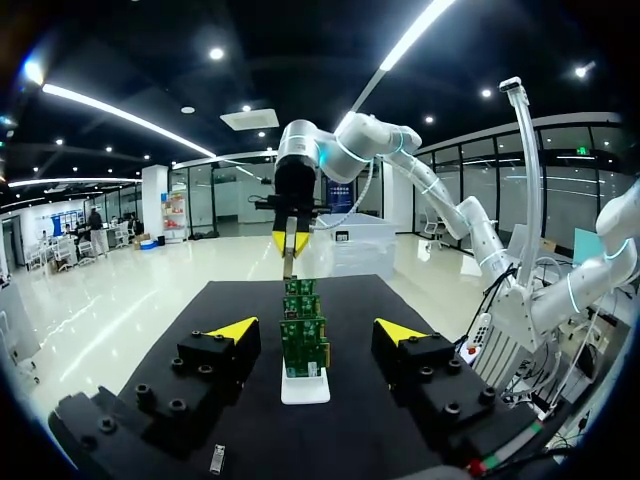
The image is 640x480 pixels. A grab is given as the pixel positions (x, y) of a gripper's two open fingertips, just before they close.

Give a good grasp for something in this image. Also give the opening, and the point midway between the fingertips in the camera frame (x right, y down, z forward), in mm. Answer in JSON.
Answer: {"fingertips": [[274, 332], [332, 329]], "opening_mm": 82, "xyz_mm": [-26, 121, 273]}

